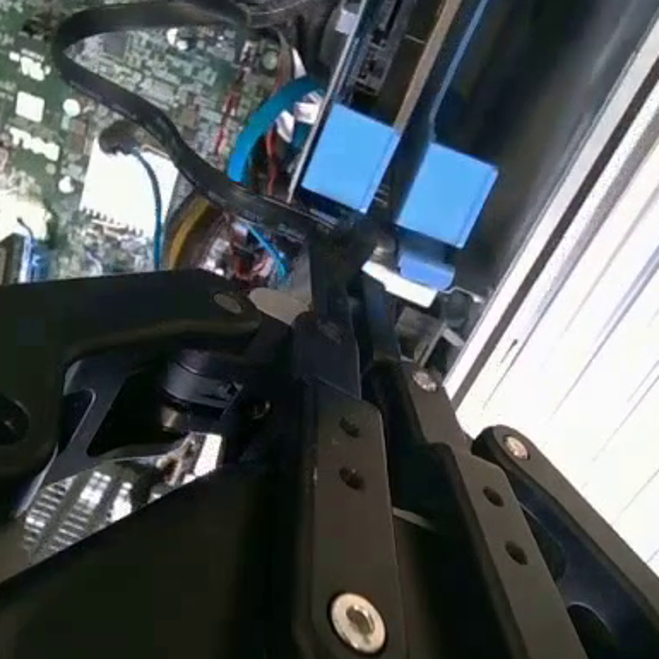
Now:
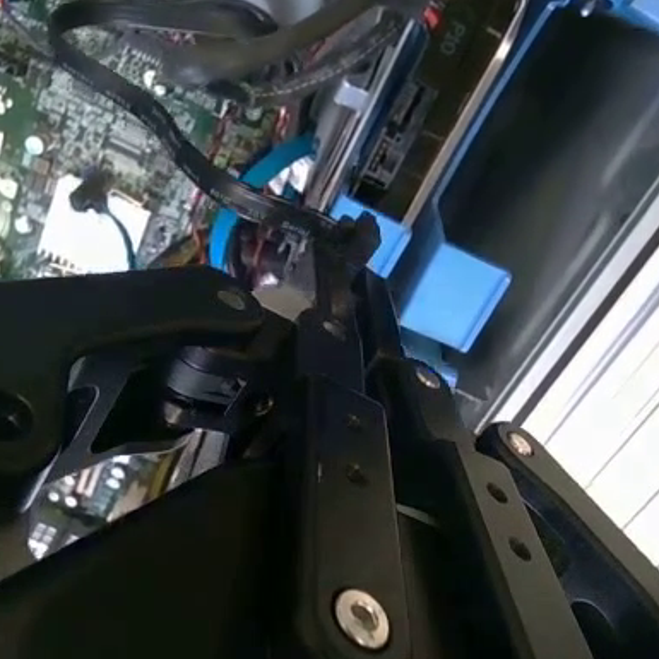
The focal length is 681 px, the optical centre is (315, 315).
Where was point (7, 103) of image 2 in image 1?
[46, 70]
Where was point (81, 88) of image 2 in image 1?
[111, 50]
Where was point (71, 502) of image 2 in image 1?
hidden
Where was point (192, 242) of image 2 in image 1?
hidden
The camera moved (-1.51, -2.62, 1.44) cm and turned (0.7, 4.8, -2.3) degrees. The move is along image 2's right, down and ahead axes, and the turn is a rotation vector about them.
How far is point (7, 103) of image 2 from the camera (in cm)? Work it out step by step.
Same point in image 1: (46, 70)
Lens distortion: small
Corrected for the turn = (46, 70) rotated by (-0.7, -4.8, 2.3) degrees = (-11, 58)
Disparity in y = 58 - 103 = -45 px
Pixels from centre = 58 - 315 = -257 px
Depth = (focal length · move down - pixels from centre · move ahead) / disparity = (681 · (-2.62) - (-257) · 1.44) / (-45) = (-1784.22 - (-370.08)) / (-45) = -1414.14 / (-45) = 31.4 cm
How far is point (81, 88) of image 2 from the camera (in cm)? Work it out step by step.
Same point in image 1: (111, 50)
Lens distortion: small
Corrected for the turn = (111, 50) rotated by (-0.7, -4.8, 2.3) degrees = (59, 43)
Disparity in y = 43 - 88 = -45 px
Pixels from centre = 43 - 315 = -272 px
Depth = (focal length · move down - pixels from centre · move ahead) / disparity = (681 · (-2.62) - (-272) · 1.44) / (-45) = (-1784.22 - (-391.68)) / (-45) = -1392.54 / (-45) = 30.9 cm
